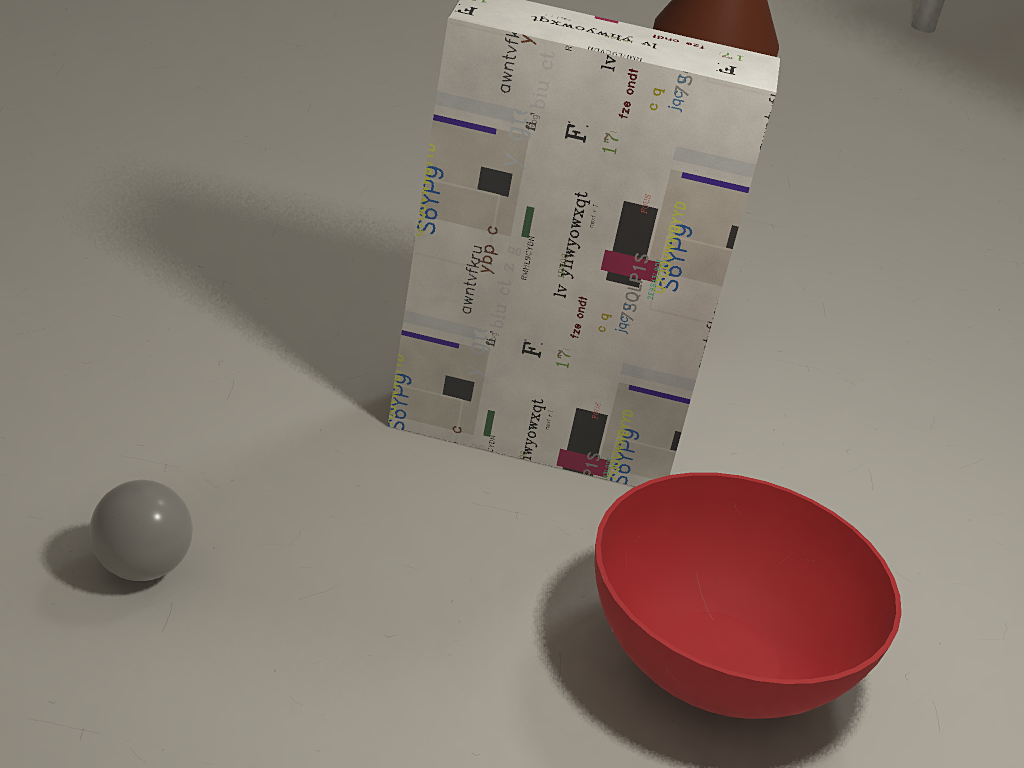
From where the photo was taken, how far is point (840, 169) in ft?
4.949

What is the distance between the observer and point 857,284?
1.329 metres

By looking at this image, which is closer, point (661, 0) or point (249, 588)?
point (249, 588)

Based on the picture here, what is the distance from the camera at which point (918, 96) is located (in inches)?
66.49

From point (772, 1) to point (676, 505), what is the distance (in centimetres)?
105.2

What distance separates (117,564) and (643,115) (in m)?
0.387

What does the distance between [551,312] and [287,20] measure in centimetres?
71.4

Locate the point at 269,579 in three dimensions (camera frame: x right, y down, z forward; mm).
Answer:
(-140, 113, 924)

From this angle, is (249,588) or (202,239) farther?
(202,239)

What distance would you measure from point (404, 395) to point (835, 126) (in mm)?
720

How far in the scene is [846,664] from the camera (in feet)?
2.965

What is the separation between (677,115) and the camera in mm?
906

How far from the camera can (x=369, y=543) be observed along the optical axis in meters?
0.964

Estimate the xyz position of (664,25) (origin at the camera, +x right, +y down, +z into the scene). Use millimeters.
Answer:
(104, -244, 1085)

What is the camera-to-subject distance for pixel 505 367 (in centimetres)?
102.0

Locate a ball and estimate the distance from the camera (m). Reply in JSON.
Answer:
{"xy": [141, 530], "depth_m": 0.871}

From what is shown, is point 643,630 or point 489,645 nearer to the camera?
point 643,630

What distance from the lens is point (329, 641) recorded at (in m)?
0.891
